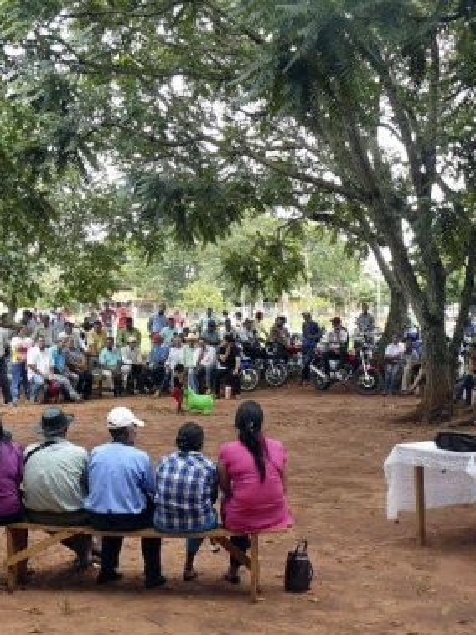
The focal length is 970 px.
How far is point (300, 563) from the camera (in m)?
6.36
